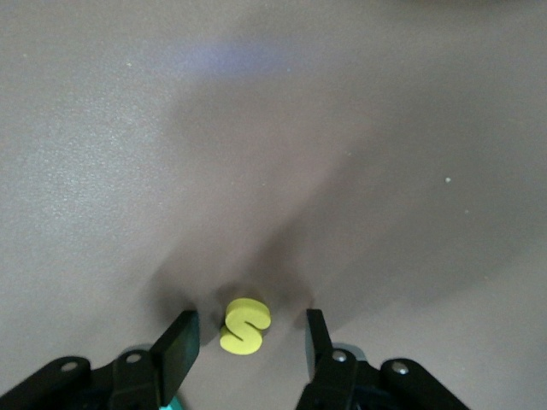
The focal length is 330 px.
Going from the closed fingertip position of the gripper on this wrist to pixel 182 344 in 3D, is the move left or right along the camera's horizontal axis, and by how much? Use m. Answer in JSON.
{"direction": "left", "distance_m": 0.027}

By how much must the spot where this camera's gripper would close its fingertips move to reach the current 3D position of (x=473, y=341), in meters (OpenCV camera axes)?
(0.112, 0.009, 0.004)

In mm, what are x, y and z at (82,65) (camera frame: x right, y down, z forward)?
(-72, -52, 122)

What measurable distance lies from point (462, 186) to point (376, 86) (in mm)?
60

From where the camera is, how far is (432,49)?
0.130 meters

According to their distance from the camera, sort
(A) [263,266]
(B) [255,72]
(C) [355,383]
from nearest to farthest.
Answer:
(C) [355,383] → (B) [255,72] → (A) [263,266]

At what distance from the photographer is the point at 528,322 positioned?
0.168 metres

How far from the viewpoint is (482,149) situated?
0.468 feet

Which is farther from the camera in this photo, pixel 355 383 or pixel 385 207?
pixel 385 207

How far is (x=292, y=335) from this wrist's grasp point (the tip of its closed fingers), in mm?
20

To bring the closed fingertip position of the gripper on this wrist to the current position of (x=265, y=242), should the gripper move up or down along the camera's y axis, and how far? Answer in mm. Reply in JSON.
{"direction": "up", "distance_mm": 44}

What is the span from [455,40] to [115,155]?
0.468 ft

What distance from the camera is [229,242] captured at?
0.144 metres

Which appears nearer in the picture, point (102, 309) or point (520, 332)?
point (102, 309)

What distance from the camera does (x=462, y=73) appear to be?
0.134 meters

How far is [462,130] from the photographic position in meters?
0.140

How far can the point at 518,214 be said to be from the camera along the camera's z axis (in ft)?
0.498

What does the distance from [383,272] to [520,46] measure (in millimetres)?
110

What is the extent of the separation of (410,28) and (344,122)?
44mm

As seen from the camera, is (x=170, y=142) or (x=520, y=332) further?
(x=520, y=332)

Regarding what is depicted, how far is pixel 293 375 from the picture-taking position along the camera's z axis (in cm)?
16.4

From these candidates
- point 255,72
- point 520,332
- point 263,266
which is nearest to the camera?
point 255,72

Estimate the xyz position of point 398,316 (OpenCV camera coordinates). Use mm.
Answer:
(60, 54, 160)

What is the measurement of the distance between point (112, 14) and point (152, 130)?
4.2 cm

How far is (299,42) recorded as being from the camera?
0.126 m

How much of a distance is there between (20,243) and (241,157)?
0.099 meters

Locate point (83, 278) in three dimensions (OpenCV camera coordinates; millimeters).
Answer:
(-83, 31, 142)
